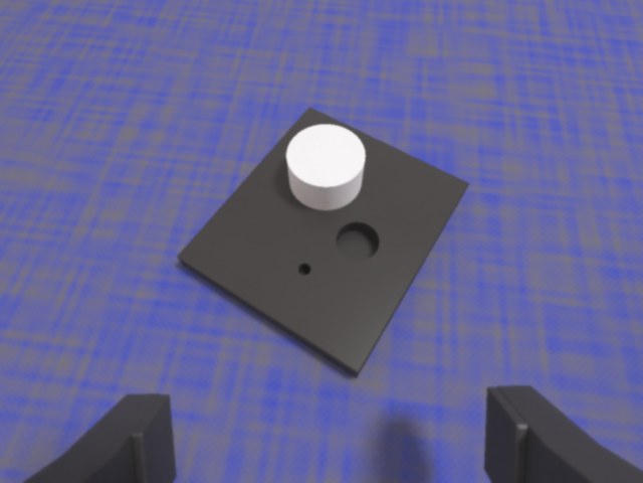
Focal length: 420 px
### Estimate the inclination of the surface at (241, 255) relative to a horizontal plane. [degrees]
0

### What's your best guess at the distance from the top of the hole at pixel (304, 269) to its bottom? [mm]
7

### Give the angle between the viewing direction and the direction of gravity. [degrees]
28

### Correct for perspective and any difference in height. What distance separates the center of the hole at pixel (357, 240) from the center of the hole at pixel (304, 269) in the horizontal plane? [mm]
23

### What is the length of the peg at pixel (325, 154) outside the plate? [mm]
16

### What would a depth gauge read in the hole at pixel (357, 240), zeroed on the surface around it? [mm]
7

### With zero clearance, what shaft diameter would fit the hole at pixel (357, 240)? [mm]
17

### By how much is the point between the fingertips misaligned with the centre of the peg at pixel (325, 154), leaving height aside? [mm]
98

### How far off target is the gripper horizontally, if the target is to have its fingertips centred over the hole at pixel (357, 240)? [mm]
70

